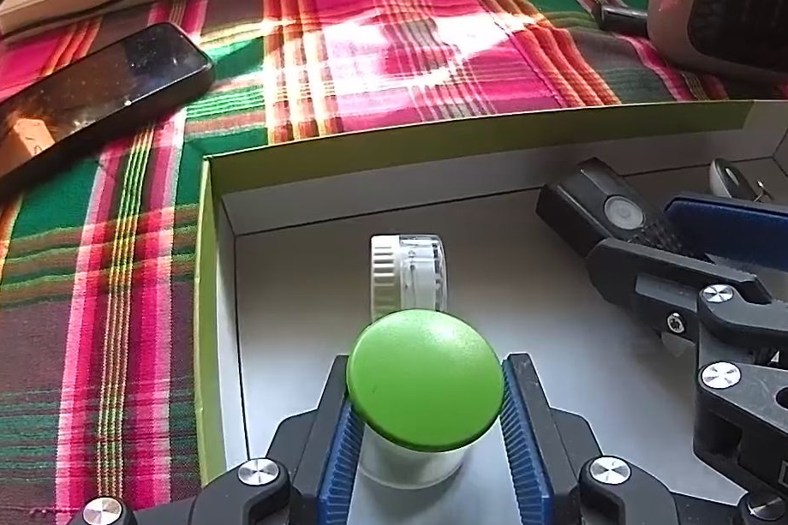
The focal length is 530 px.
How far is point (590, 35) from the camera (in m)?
0.27
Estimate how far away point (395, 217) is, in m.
0.17
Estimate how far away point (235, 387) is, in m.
0.13
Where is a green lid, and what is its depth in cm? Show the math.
Pixel: (422, 378)
Opposite edges: (346, 381), (503, 381)
Size in pixels = 503 - 346 = 157 px
Real size: about 3.1 cm
Distance from the camera = focal length * real size / size in pixels = 530 * 3.1 / 157 = 10.5 cm
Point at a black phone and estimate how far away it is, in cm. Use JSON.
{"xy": [141, 77], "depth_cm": 21.0}
